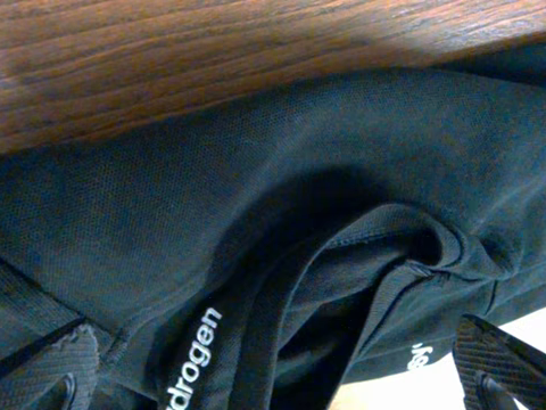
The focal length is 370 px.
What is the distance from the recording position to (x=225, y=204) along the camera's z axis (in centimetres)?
11.8

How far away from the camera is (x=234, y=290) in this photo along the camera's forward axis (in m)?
0.135

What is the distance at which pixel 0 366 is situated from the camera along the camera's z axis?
6.9 centimetres

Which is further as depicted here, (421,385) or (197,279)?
(421,385)

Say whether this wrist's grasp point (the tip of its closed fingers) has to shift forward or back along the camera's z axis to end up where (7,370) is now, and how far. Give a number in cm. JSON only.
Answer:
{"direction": "back", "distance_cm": 2.8}

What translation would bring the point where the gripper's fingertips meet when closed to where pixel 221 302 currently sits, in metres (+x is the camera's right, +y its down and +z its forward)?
(-0.020, 0.002, 0.040)

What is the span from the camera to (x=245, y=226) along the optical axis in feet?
0.424

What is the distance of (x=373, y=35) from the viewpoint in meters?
0.142

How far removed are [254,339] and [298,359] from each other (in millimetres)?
43

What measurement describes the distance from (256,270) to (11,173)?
0.082 metres

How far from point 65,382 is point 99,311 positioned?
0.035m

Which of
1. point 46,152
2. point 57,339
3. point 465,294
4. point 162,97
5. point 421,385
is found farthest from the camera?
point 421,385

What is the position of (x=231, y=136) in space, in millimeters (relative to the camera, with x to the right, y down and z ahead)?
(-13, -21, 112)

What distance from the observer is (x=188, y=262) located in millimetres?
122

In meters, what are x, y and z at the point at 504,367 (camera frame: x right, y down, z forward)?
(0.047, 0.033, 0.074)

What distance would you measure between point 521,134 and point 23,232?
17.7 centimetres

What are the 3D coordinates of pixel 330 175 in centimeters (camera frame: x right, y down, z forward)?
(2.1, -1.0, 13.3)

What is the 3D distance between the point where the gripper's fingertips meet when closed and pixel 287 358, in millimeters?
69

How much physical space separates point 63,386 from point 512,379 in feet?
0.313

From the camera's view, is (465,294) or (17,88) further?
(465,294)

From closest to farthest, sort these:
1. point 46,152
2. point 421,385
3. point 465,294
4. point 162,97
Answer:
point 46,152 < point 162,97 < point 465,294 < point 421,385

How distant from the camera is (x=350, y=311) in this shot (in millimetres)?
161

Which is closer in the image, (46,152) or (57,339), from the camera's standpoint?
(57,339)

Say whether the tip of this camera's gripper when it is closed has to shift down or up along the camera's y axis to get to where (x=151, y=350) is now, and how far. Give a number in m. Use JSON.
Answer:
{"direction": "down", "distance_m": 0.020}

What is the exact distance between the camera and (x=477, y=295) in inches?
7.03

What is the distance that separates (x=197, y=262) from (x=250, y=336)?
31mm

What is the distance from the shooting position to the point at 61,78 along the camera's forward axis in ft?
0.409
